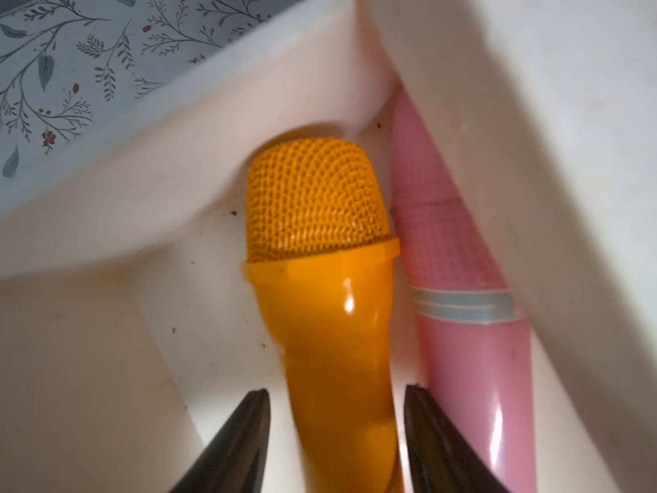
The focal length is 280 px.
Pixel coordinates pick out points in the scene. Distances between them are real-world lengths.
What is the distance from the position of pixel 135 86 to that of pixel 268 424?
32.2cm

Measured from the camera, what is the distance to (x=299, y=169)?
73 millimetres

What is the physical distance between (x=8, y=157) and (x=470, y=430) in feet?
1.378

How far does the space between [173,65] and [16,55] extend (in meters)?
0.149

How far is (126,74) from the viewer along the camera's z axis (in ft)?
0.907

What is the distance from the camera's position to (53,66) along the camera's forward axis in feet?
0.902

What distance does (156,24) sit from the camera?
27.8cm

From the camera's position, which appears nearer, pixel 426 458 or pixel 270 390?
pixel 426 458

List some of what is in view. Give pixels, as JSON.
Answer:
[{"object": "pink mic", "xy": [465, 350]}, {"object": "orange mic", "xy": [319, 278]}]

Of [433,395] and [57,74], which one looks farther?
[57,74]

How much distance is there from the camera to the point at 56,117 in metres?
0.274

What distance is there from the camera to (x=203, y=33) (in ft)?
0.916

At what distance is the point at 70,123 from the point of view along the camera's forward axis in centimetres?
27.4

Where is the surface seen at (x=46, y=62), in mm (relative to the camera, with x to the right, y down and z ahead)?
(-275, -168, 275)

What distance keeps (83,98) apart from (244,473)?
1.160 feet

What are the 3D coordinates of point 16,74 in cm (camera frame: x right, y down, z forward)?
(-30.3, -15.7, 27.4)

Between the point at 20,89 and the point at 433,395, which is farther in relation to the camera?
the point at 20,89

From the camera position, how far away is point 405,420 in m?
0.091
